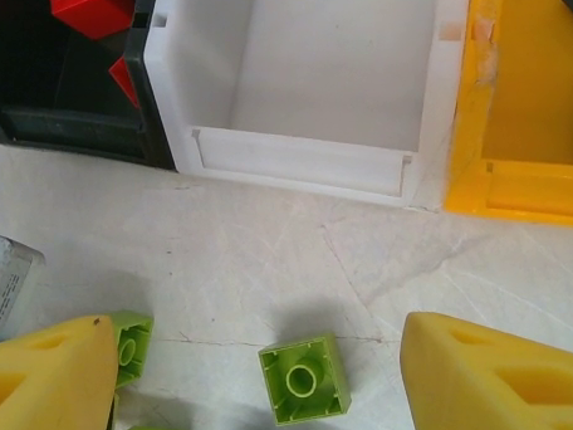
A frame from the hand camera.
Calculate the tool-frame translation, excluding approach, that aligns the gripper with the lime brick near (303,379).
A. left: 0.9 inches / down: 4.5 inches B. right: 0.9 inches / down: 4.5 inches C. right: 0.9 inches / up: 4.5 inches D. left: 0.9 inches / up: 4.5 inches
B. right: 0.9 inches / down: 4.5 inches
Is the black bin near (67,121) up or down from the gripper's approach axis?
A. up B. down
B. down
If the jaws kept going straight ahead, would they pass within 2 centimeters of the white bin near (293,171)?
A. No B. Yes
A. No
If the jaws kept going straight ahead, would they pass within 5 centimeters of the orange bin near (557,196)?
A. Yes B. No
B. No
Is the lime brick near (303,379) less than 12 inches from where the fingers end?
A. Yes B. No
A. Yes
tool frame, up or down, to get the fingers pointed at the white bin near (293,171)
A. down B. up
A. down
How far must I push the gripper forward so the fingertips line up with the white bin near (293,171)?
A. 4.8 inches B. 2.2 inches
A. 4.8 inches
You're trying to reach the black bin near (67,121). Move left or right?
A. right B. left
B. left
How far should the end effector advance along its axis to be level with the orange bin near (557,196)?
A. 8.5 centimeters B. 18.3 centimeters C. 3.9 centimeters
A. 8.5 centimeters
